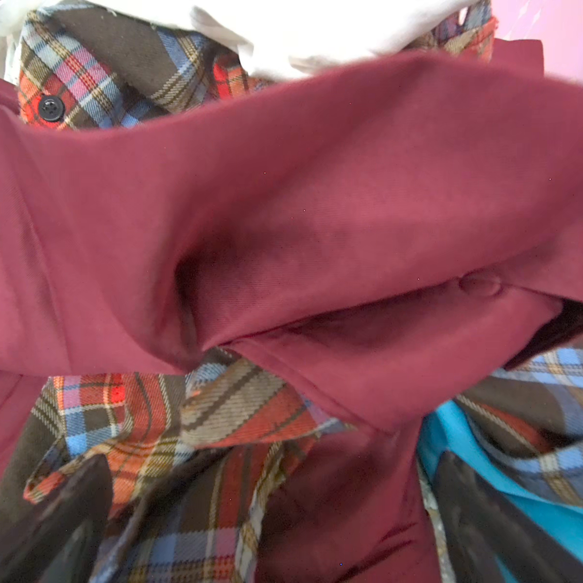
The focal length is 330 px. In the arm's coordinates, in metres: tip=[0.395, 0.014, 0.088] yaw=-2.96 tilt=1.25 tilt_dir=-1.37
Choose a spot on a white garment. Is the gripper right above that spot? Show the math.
White garment: pixel (288, 37)
Going straight down, the gripper lands at: (271, 504)
Error right in the picture ≈ 0.013 m
Error up in the picture ≈ 0.134 m
Picture right, in the arm's axes = (cos(yaw), sin(yaw)) = (cos(-2.96), sin(-2.96)) = (-0.984, -0.181)
Picture up, in the arm's axes = (-sin(yaw), cos(yaw)) = (0.181, -0.984)
Move = error right * picture right + error up * picture up = 0.013 * (-0.984, -0.181) + 0.134 * (0.181, -0.984) = (0.011, -0.134) m
New position = tip + move = (0.395, 0.014) + (0.011, -0.134) = (0.406, -0.120) m
Distance to move = sqrt(0.011^2 + (-0.134)^2) = 0.134 m
Lined up (within 0.02 m)? 0.134 >= 0.02, so no
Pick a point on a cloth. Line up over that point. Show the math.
Cloth: pixel (12, 292)
Going straight down, the gripper lands at: (271, 504)
Error right in the picture ≈ -0.104 m
Error up in the picture ≈ 0.062 m
Picture right, in the arm's axes = (cos(yaw), sin(yaw)) = (cos(-2.96), sin(-2.96)) = (-0.984, -0.181)
Picture up, in the arm's axes = (-sin(yaw), cos(yaw)) = (0.181, -0.984)
Move = error right * picture right + error up * picture up = -0.104 * (-0.984, -0.181) + 0.062 * (0.181, -0.984) = (0.114, -0.042) m
New position = tip + move = (0.395, 0.014) + (0.114, -0.042) = (0.509, -0.028) m
Distance to move = sqrt(0.114^2 + (-0.042)^2) = 0.121 m
Lined up before moving (within 0.02 m)? 0.121 >= 0.02, so no
